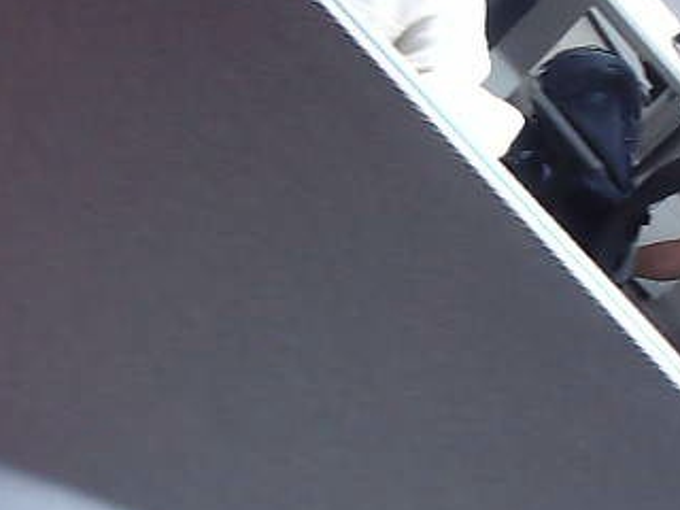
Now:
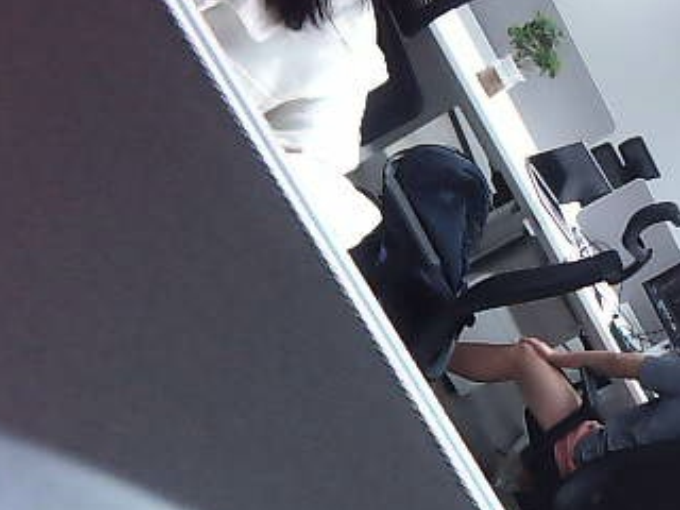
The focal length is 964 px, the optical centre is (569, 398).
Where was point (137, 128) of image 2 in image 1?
[200, 4]
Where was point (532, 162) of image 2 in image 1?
[679, 41]
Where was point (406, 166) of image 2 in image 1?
[553, 78]
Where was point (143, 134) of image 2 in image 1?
[208, 9]
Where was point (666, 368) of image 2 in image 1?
out of view
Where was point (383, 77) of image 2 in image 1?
out of view
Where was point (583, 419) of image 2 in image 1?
out of view
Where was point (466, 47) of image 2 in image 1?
out of view
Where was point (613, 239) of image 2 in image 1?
out of view
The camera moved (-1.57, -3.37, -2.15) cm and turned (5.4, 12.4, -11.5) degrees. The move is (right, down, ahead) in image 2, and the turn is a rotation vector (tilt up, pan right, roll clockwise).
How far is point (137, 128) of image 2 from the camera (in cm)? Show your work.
Same point in image 1: (200, 4)
Lens distortion: small
Corrected for the turn = (200, 4) rotated by (-5.4, -12.4, 11.5) degrees = (45, -19)
Disparity in y = -19 - 128 = -147 px
Pixels from centre = -19 - 398 = -417 px
Depth = (focal length × move down - pixels from centre × move ahead) / disparity = (964 × (-3.37) - (-417) × (-2.15)) / (-147) = (-3248.68 - 896.55) / (-147) = -4145.23 / (-147) = 28.2 cm
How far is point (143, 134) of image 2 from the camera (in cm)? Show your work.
Same point in image 1: (208, 9)
Lens distortion: small
Corrected for the turn = (208, 9) rotated by (-5.4, -12.4, 11.5) degrees = (52, -11)
Disparity in y = -11 - 134 = -145 px
Pixels from centre = -11 - 398 = -409 px
Depth = (focal length × move down - pixels from centre × move ahead) / disparity = (964 × (-3.37) - (-409) × (-2.15)) / (-145) = (-3248.68 - 879.35) / (-145) = -4128.03 / (-145) = 28.5 cm
